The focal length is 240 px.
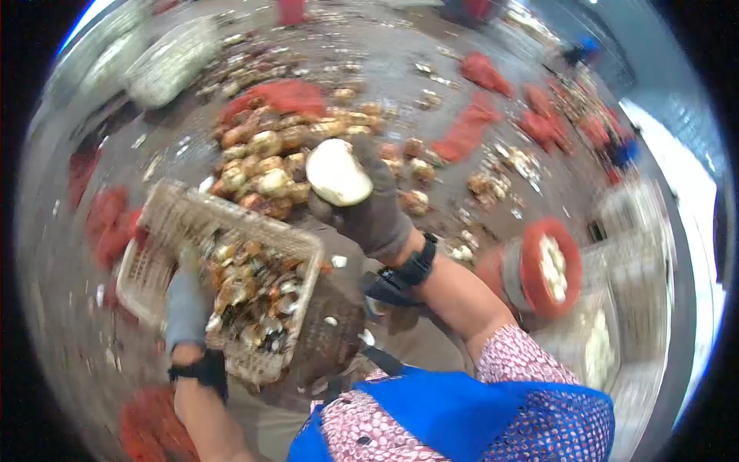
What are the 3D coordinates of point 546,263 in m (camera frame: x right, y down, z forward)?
(0.565, 0.106, 0.612)

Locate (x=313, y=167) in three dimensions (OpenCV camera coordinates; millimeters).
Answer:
(-58, -61, 220)

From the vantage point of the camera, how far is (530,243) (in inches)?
23.24

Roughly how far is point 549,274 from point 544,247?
0.091 m

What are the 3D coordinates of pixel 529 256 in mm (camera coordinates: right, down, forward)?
(459, 76, 576)

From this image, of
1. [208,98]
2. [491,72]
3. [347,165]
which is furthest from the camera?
[491,72]

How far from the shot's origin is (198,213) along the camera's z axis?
0.601 metres

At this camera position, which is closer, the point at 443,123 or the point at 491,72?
the point at 443,123

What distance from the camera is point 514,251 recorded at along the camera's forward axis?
2.277 feet

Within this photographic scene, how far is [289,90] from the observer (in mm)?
872

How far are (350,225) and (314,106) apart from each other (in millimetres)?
778

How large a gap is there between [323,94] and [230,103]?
44.6 cm

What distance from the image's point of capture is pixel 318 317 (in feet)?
2.323

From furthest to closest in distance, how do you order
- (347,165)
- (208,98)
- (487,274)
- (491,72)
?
1. (491,72)
2. (208,98)
3. (487,274)
4. (347,165)

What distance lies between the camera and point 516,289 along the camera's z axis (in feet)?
2.113

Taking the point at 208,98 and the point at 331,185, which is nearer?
the point at 331,185

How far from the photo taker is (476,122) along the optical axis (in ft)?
3.813

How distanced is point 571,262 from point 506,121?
1.034 meters

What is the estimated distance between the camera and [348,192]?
8.98 inches

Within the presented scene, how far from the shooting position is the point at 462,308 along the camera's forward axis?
11.00 inches

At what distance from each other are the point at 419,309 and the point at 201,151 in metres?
1.047

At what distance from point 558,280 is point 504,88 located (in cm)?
143.0

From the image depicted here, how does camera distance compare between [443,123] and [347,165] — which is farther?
[443,123]
